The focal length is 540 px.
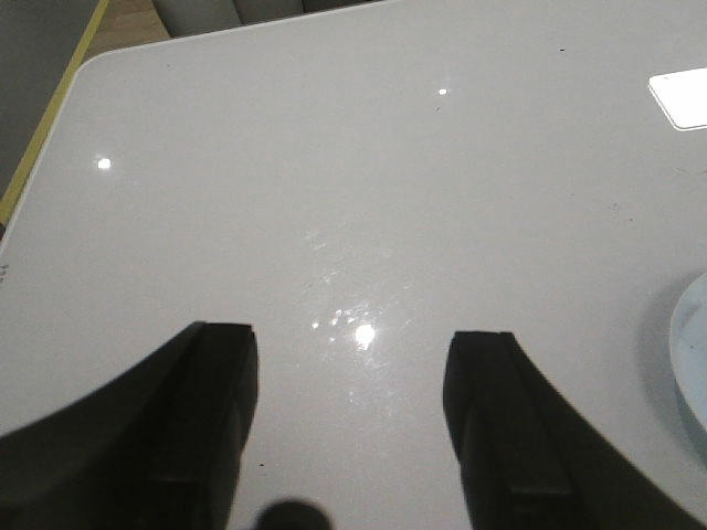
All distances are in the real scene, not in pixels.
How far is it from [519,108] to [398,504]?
1.321 feet

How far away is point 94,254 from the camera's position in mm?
531

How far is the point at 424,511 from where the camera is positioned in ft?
1.137

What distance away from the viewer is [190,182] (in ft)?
1.889

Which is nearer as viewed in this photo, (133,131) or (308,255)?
(308,255)

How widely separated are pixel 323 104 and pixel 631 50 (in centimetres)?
34.4

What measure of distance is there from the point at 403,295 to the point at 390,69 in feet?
1.047

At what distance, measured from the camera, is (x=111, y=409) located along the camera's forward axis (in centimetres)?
8.0

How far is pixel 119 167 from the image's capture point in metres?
0.609

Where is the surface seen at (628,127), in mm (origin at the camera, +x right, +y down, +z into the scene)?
(264, -109, 527)

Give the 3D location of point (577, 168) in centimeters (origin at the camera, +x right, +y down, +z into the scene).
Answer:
(20.7, -6.7, 50.5)

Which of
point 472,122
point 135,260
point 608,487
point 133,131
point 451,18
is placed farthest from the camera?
point 451,18

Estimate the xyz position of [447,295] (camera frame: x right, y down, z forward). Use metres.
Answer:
(0.076, 0.045, 0.442)

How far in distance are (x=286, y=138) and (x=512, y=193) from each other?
0.821 ft

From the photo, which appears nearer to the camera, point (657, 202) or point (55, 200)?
point (657, 202)

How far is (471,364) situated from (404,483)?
0.956ft

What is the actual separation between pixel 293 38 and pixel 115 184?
0.303 meters

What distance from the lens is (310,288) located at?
466 millimetres

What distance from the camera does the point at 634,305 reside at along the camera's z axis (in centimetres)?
41.2

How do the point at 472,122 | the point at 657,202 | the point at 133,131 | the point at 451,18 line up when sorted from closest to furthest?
the point at 657,202 < the point at 472,122 < the point at 133,131 < the point at 451,18

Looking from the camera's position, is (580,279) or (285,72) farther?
(285,72)

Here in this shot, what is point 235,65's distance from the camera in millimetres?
701

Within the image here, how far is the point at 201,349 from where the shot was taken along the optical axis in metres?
0.106
